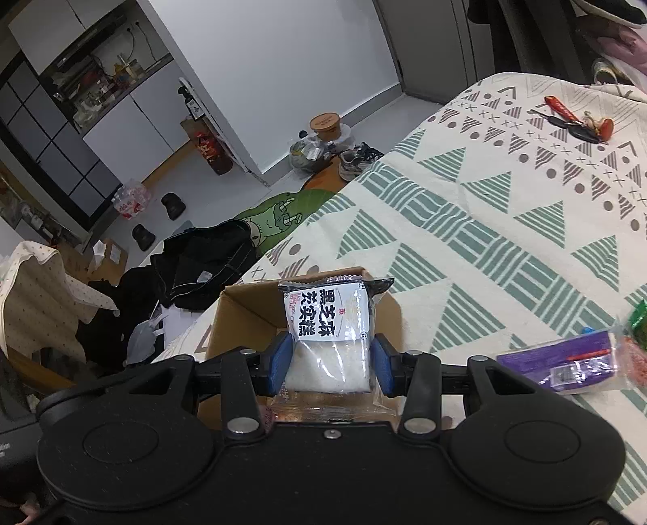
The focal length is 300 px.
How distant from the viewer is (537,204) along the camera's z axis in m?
0.301

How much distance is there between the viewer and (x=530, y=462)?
0.038 meters

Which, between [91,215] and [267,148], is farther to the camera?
[91,215]

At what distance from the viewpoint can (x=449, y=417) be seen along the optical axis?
218mm

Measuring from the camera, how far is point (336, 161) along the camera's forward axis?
1259 mm

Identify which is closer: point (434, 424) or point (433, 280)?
point (434, 424)

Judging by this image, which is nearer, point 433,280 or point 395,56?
point 433,280

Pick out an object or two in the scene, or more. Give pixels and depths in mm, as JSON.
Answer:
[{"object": "black-and-white label", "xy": [327, 311], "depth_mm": 136}, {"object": "box", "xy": [242, 311], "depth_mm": 304}, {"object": "purple packet", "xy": [566, 363], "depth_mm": 168}, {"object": "red tag", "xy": [560, 108], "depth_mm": 351}]

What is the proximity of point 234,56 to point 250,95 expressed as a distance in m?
0.191

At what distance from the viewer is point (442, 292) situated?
0.297 metres

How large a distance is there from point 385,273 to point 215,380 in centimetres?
27.0

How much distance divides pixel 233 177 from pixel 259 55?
0.718m

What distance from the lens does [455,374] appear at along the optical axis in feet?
0.284

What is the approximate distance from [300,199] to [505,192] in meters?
0.965

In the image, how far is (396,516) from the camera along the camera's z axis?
0.034 meters

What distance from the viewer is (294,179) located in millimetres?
1319

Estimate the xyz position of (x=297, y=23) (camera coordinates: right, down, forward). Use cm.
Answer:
(-14.7, -103.3, 97.6)

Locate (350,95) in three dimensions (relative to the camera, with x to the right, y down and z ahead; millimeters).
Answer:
(94, -842, 1333)
